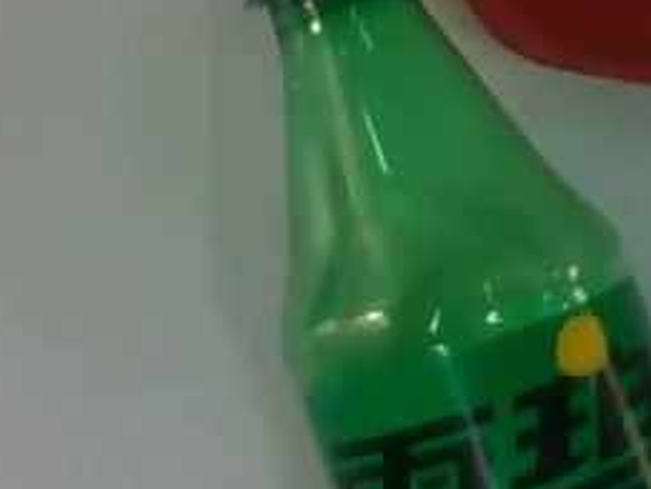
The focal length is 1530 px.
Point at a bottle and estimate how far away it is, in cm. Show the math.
Position in the image: (476, 362)
Edge pixels: (306, 407), (639, 296)
Span in pixels = sqrt((639 - 306)^2 + (407 - 296)^2) = 351 px
True span ≈ 5.8 cm
Distance from the camera = focal length * true span / span in pixels = 1530 * 5.8 / 351 = 25.3 cm
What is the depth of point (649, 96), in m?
0.31
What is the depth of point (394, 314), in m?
0.24
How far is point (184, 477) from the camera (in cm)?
28.0
